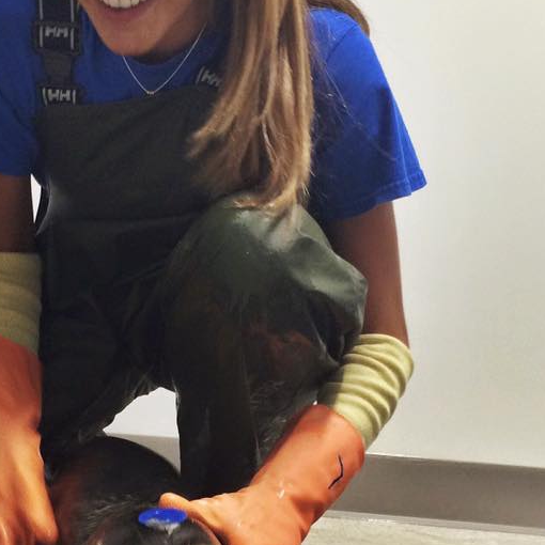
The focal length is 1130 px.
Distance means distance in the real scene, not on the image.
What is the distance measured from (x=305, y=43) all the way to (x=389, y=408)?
44 cm

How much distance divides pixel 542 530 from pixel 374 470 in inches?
12.0

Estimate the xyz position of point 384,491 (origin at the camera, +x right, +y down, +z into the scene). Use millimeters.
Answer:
(199, 391, 2036)

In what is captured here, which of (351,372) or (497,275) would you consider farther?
(497,275)

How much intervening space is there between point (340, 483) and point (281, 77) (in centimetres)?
46

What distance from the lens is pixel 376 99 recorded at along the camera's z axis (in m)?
1.36

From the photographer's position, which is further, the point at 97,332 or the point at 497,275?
the point at 497,275

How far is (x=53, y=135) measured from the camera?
134 centimetres

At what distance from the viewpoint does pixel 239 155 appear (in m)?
1.30

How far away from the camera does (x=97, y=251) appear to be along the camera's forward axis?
1388 mm

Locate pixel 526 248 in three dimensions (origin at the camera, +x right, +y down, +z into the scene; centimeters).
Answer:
(45, -4, 203)

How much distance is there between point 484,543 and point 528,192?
0.63m

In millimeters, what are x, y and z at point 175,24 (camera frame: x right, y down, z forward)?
(-113, -289, 1309)

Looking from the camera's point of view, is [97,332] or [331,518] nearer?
[97,332]

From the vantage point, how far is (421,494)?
2.04 meters

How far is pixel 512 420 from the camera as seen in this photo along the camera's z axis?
2.04 meters

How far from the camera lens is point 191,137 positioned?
130 centimetres

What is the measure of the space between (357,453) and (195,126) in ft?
1.38

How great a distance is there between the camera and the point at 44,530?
1.19m

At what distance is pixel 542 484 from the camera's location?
2044 millimetres

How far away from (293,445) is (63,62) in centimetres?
52
